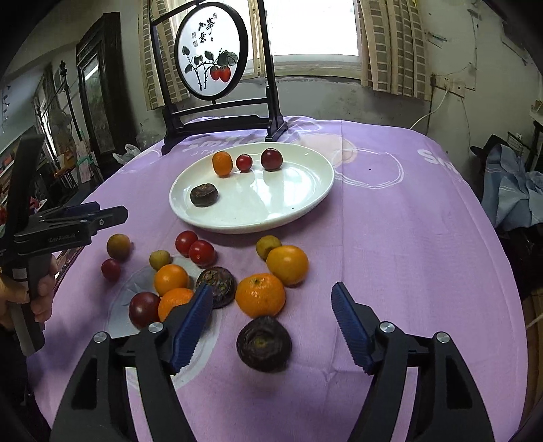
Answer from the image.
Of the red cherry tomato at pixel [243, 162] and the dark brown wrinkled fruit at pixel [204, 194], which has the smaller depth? dark brown wrinkled fruit
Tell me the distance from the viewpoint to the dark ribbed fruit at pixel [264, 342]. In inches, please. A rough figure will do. 6
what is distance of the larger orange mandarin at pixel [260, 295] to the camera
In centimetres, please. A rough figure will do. 17
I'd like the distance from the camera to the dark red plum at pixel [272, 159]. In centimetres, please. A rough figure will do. 34
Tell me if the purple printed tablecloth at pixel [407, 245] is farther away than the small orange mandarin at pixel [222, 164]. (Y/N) N
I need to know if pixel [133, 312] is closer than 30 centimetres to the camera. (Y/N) Y
